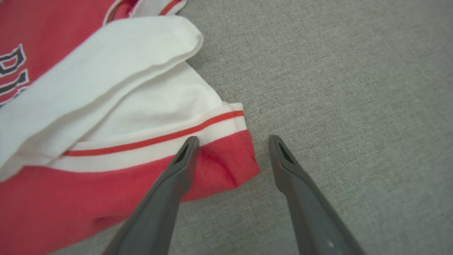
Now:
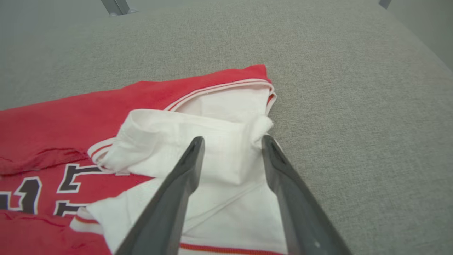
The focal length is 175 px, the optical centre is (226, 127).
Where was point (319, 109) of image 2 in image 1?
[292, 65]
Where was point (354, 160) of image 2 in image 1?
[347, 128]
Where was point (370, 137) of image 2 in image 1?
[364, 92]
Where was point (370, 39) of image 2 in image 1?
out of view
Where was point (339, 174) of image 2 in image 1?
[330, 153]
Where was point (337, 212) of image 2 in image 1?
[332, 205]
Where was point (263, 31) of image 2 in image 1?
out of view
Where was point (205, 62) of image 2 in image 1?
hidden
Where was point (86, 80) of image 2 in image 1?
out of view
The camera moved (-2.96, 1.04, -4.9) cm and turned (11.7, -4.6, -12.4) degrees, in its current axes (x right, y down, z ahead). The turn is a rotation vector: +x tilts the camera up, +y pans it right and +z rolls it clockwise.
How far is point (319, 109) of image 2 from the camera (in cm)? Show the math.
Same point in image 1: (292, 65)
Lens distortion: small
Corrected for the turn = (292, 65) rotated by (-11.7, 4.6, 12.4) degrees = (313, 118)
Parallax in y = 118 − 109 = 9 px, too small to triangulate
Estimated depth ≈ 16.8 cm
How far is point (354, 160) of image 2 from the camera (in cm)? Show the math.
Same point in image 1: (347, 128)
Lens distortion: small
Corrected for the turn = (347, 128) rotated by (-11.7, 4.6, 12.4) degrees = (367, 196)
Parallax in y = 196 − 160 = 36 px
Pixels from centre = 196 − 127 = 69 px
Depth = (focal length × move down − pixels from centre × move ahead) / parallax = (175 × 1.04 − 69 × (-4.9)) / 36 = (182 − (-338.1)) / 36 = 520.1 / 36 = 14.4 cm
